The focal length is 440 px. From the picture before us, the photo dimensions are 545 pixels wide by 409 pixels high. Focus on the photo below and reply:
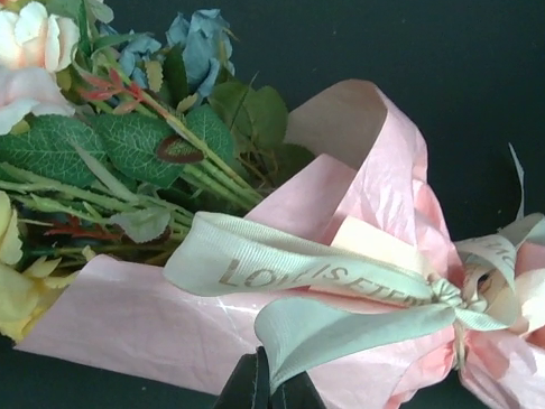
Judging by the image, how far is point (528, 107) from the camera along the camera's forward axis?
1.492 feet

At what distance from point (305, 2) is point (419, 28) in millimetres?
127

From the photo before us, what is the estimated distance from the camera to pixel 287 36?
0.433 m

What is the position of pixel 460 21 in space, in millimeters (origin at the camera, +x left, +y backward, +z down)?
(-209, -496, -203)

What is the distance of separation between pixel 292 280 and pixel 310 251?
0.012 metres

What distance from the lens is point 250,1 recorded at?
17.50 inches

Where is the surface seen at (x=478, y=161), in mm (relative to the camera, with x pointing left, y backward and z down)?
(-190, -407, -39)

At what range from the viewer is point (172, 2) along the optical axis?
42.4 cm

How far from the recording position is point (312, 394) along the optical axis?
6.9 centimetres

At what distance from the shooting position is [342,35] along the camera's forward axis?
0.449 meters

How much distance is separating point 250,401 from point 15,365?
25.8 cm

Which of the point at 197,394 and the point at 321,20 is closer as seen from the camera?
the point at 197,394

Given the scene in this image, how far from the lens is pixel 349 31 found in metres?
0.453

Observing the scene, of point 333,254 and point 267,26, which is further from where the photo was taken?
point 267,26

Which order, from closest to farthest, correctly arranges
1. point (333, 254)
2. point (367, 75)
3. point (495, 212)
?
1. point (333, 254)
2. point (495, 212)
3. point (367, 75)

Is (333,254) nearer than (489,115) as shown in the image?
Yes

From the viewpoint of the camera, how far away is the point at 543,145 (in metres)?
0.434

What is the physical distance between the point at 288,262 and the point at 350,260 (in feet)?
0.080

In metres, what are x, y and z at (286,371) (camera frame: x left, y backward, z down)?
(-0.003, -0.078, 0.030)

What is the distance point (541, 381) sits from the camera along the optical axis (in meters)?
0.206

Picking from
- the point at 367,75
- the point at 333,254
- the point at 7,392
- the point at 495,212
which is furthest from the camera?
the point at 367,75

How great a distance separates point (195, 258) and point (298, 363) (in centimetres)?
6.6

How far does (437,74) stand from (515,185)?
0.443 feet
